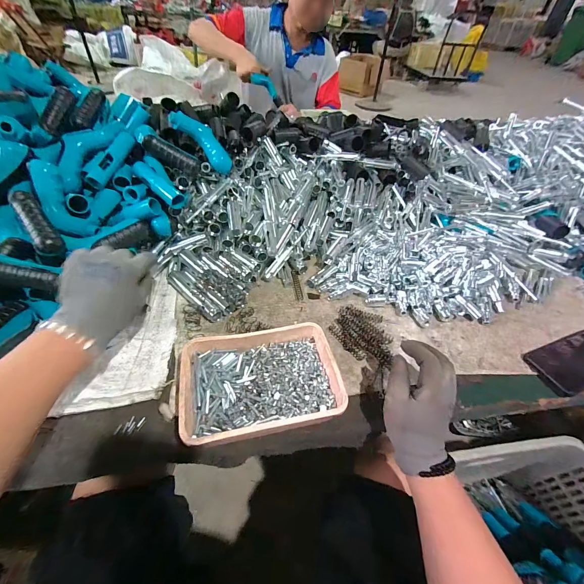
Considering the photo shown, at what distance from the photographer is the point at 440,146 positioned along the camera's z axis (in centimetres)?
71.7

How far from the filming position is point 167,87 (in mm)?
1365

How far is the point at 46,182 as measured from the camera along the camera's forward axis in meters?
0.46

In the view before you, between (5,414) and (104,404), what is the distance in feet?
0.39

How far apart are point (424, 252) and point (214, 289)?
0.40m

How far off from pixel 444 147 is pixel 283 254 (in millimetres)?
491

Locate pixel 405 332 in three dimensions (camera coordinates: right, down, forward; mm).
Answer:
(192, 68, 498)

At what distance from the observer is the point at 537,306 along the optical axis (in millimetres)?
556

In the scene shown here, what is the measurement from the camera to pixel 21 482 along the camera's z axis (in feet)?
1.07

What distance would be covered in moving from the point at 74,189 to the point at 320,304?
0.47m

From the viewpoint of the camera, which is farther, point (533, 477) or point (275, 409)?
point (533, 477)

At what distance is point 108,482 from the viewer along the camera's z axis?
407mm

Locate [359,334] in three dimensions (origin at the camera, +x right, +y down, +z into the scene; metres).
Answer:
(0.109, 0.068, 0.471)

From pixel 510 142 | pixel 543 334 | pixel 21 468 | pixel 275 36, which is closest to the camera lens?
pixel 21 468

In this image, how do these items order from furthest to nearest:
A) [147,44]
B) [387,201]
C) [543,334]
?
[147,44], [387,201], [543,334]

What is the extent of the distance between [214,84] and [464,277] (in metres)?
1.57

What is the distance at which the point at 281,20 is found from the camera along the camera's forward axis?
4.122 feet

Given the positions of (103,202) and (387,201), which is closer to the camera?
(103,202)

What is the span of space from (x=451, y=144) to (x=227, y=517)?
1.14 metres

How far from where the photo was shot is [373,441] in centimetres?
46.6

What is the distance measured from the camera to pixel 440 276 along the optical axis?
0.54 meters

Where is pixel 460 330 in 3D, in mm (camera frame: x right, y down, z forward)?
(293, 67, 510)

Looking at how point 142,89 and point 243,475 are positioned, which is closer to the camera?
point 243,475
